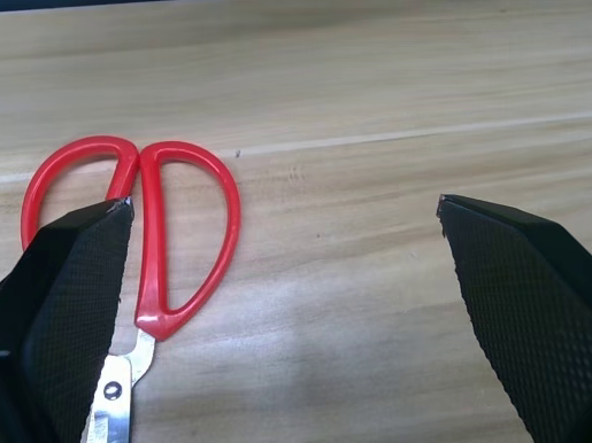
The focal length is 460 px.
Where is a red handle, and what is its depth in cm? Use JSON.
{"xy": [161, 321], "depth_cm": 18.0}
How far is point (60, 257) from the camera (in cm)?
6.9
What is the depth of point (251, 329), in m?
0.18
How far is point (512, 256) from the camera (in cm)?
7.6
